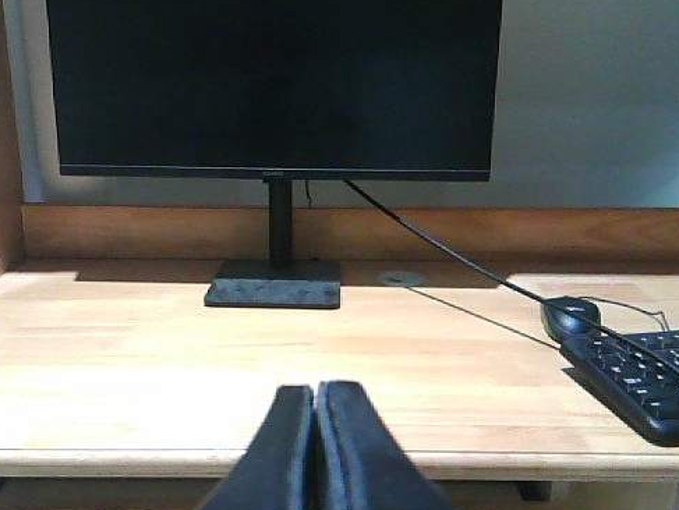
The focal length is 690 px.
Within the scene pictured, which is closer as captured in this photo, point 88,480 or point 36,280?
point 88,480

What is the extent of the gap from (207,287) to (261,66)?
0.300 meters

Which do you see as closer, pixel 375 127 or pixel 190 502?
pixel 190 502

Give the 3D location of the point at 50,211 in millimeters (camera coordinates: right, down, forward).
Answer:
(-432, -66, 1026)

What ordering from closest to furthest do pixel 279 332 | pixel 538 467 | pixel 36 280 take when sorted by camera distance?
1. pixel 538 467
2. pixel 279 332
3. pixel 36 280

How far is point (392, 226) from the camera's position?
1045mm

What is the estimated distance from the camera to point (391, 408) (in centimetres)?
62.6

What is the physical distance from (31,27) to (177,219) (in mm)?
348

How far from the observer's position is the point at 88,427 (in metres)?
0.582

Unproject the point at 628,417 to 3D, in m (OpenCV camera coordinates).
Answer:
(0.252, 0.142, 0.612)

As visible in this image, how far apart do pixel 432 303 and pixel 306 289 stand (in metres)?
0.166

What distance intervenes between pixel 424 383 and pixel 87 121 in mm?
530

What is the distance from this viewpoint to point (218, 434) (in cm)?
57.8

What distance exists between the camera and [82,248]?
1.042m

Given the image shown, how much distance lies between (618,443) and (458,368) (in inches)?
6.67

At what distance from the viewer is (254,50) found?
0.848 metres

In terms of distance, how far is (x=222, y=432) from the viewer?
0.581m

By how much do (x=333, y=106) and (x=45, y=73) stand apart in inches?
18.28

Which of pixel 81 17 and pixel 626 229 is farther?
pixel 626 229

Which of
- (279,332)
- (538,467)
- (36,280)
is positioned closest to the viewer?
(538,467)

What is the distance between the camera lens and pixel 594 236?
106.9cm

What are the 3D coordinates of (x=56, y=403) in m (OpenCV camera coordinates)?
(-0.256, 0.135, 0.619)

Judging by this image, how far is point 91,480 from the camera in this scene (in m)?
0.587
